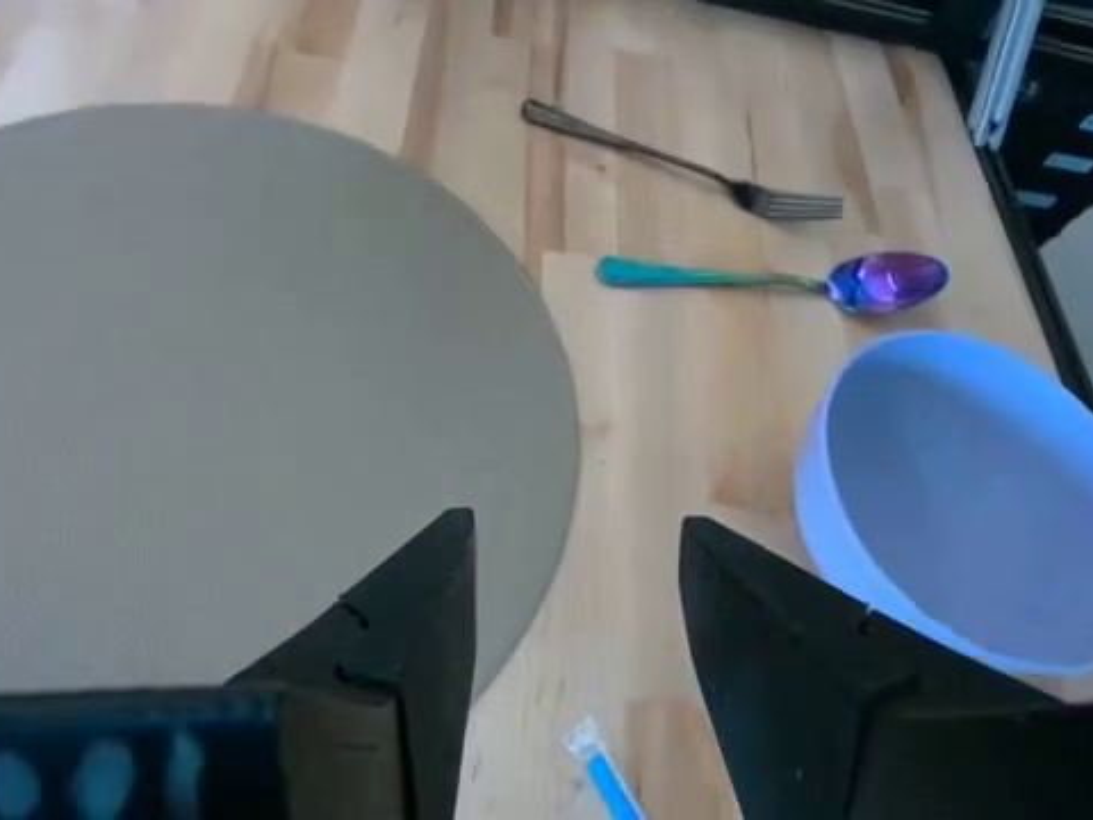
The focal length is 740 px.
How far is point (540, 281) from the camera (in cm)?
40.1
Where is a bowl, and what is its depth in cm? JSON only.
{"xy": [978, 520], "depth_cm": 35.9}
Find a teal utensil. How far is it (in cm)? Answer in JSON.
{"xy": [882, 283], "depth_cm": 41.8}
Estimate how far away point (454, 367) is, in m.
0.36
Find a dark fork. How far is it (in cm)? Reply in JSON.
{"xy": [779, 206], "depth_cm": 46.0}
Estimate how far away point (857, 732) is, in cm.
6.1
